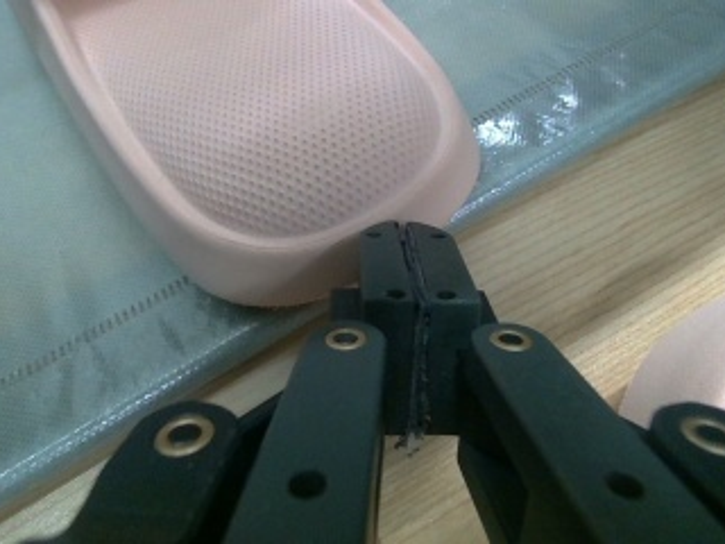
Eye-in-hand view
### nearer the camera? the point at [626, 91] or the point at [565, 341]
point at [565, 341]

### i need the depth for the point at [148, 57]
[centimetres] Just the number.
13.3

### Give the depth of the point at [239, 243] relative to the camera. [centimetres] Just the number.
10.7

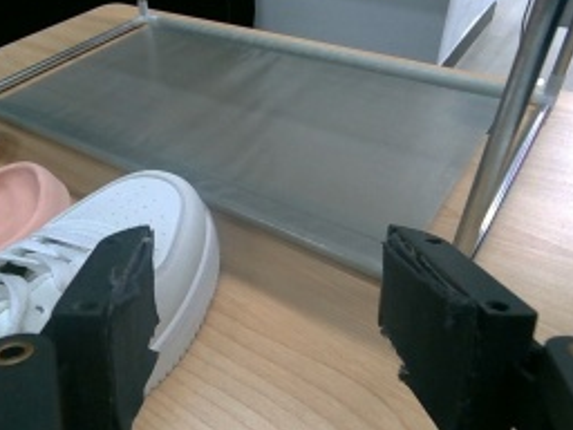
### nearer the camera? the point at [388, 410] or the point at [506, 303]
point at [506, 303]

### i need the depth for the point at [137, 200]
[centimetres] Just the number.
25.4

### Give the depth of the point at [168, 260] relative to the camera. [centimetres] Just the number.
23.0

